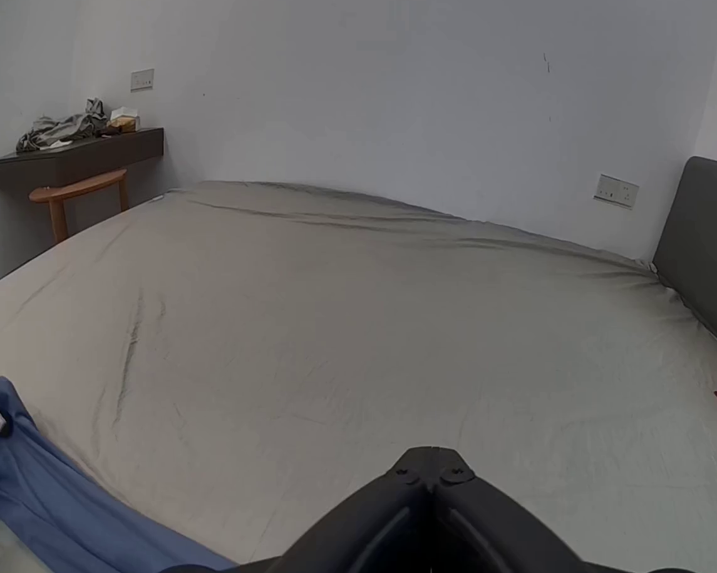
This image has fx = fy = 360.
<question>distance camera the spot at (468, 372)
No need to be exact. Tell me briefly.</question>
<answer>Roughly 21 inches.</answer>
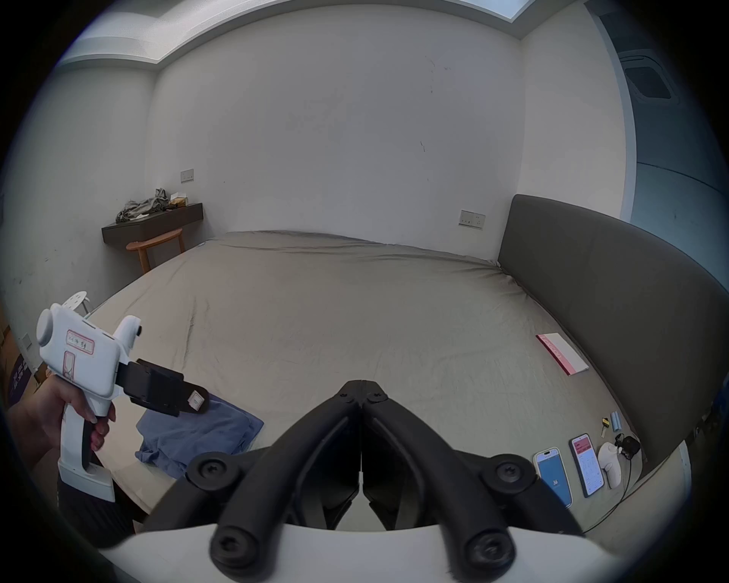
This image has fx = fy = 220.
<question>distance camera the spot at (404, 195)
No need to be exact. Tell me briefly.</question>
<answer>Roughly 48 inches.</answer>
